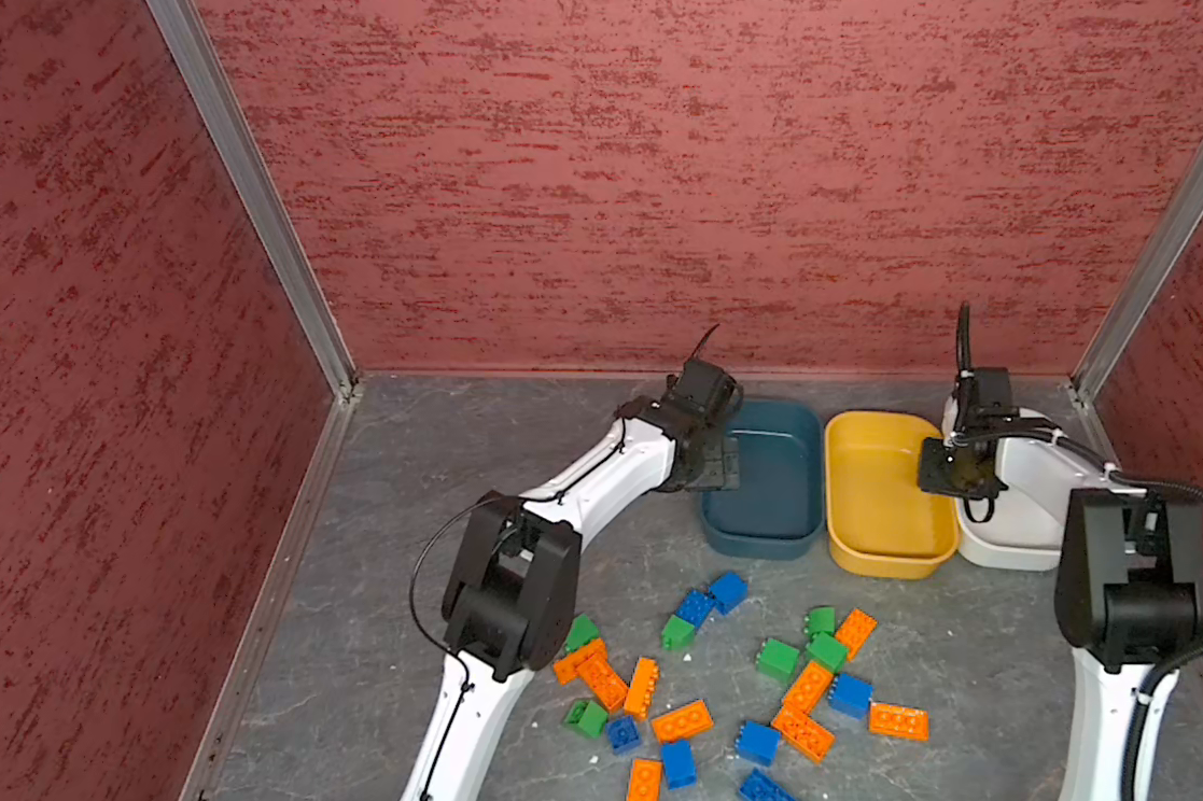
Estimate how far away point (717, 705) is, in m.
0.908
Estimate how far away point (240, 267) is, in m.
1.000
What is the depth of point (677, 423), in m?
0.776
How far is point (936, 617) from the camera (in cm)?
98.4
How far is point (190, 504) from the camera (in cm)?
90.0
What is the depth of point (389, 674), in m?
0.936
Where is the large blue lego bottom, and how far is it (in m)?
(759, 790), 0.846 m
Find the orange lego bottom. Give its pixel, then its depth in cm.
(643, 784), 84.3 cm
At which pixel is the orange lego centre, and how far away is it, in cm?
(672, 728), 88.3 cm
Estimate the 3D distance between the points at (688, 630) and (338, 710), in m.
0.418
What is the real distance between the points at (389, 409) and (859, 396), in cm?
73.0
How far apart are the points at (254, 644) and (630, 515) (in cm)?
51.1
